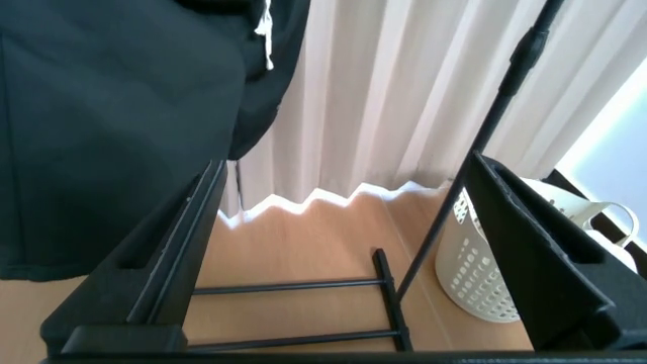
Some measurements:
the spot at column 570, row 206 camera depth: 103.8 centimeters
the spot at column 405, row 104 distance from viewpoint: 114.4 centimeters
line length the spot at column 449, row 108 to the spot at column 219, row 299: 101.7 centimeters
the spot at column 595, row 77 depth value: 113.4 centimeters
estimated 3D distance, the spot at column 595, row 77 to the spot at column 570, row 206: 47.7 centimeters
